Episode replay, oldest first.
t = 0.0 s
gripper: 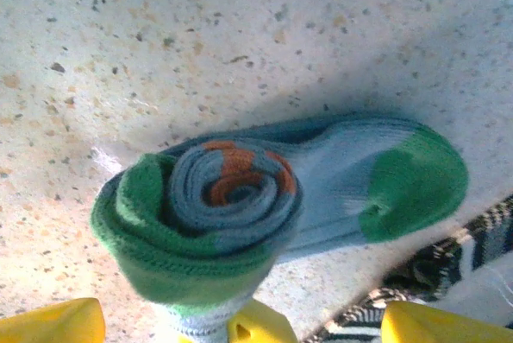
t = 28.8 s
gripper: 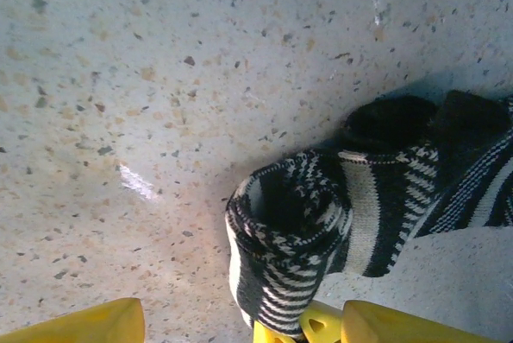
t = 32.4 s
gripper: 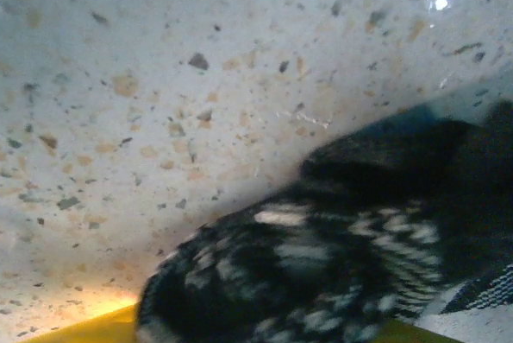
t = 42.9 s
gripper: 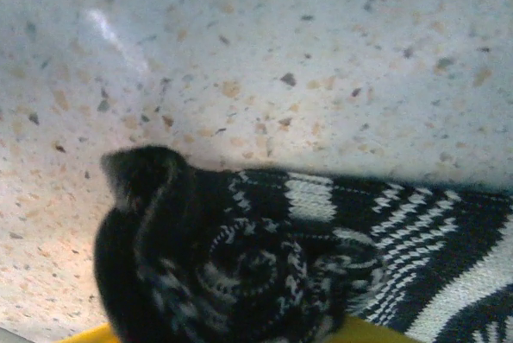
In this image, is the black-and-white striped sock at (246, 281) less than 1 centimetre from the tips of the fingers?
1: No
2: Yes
1
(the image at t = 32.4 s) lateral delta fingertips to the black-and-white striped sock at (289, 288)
0.9 centimetres to the right.
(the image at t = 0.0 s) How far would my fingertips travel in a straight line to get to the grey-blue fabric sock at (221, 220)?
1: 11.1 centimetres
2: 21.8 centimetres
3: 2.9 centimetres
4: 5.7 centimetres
3
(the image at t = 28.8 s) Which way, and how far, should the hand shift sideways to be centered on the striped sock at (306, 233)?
1.9 centimetres to the right.
